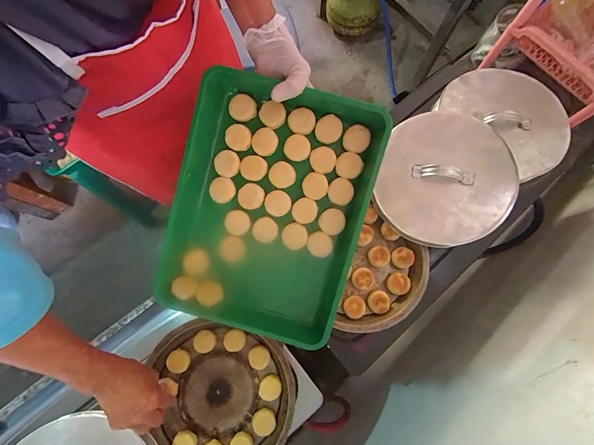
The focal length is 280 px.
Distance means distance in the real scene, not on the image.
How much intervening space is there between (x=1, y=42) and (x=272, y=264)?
37.0cm

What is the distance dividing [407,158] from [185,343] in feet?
1.786

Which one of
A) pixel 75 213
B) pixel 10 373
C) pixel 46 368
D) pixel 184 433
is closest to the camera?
pixel 46 368

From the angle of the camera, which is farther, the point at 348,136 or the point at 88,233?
the point at 88,233

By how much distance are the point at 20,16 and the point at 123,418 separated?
460mm

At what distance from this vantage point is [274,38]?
383 mm

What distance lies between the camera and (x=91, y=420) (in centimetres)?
44.0

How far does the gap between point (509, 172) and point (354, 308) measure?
37.3cm

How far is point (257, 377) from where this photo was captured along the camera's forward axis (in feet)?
1.682

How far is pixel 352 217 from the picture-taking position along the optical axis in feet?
1.357

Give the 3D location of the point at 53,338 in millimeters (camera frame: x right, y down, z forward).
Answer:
(-300, 143, 347)

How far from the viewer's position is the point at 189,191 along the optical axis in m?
0.440

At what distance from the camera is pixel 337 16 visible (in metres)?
1.279

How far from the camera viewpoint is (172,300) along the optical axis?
0.431 metres

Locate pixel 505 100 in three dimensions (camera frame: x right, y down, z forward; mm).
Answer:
(431, -253, 584)

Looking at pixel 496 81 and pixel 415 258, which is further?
pixel 496 81

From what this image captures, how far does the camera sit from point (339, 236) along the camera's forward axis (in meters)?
0.433

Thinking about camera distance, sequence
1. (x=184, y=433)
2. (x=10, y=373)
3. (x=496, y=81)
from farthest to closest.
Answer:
(x=10, y=373) → (x=496, y=81) → (x=184, y=433)

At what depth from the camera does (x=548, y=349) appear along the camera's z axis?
43.8 cm

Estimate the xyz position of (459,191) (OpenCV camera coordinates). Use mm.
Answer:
(300, -57, 522)

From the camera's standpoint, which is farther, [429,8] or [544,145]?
[429,8]

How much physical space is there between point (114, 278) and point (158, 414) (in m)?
0.925

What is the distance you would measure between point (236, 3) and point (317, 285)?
41.3 centimetres
